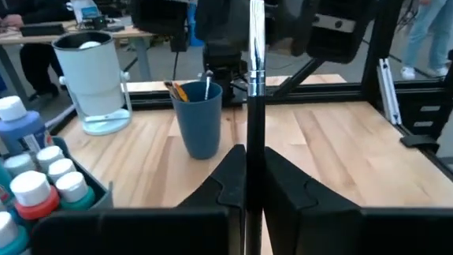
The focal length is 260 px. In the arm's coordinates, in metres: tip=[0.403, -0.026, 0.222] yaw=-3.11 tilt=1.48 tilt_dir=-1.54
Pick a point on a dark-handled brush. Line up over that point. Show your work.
Dark-handled brush: at (254, 89)
Spot straight below the gripper: (253, 159)
Offset right in the picture ≈ -0.001 m
Offset up in the picture ≈ -0.002 m
Picture right, in the arm's axes = (cos(yaw), sin(yaw)) = (cos(-3.11), sin(-3.11)) = (-1.000, -0.032)
Picture up, in the arm's axes = (-sin(yaw), cos(yaw)) = (0.032, -1.000)
Move = offset right × picture right + offset up × picture up = -0.001 × (-1.000, -0.032) + (-0.002) × (0.032, -1.000) = (0.001, 0.002) m
Target = tip + move = (0.403, -0.026) + (0.001, 0.002) = (0.404, -0.024) m
Distance to move = √(0.001² + 0.002²) = 0.002 m
Already lined up (within 0.02 m)? 0.002 < 0.02, so yes
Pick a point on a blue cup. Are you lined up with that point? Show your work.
Blue cup: at (198, 121)
Spot straight below the gripper: (253, 159)
Offset right in the picture ≈ -0.063 m
Offset up in the picture ≈ 0.274 m
Picture right, in the arm's axes = (cos(yaw), sin(yaw)) = (cos(-3.11), sin(-3.11)) = (-1.000, -0.032)
Picture up, in the arm's axes = (-sin(yaw), cos(yaw)) = (0.032, -1.000)
Move = offset right × picture right + offset up × picture up = -0.063 × (-1.000, -0.032) + 0.274 × (0.032, -1.000) = (0.072, -0.272) m
Target = tip + move = (0.403, -0.026) + (0.072, -0.272) = (0.475, -0.298) m
Distance to move = √(0.072² + (-0.272)²) = 0.281 m
Lined up (within 0.02 m)? 0.281 ≥ 0.02, so no
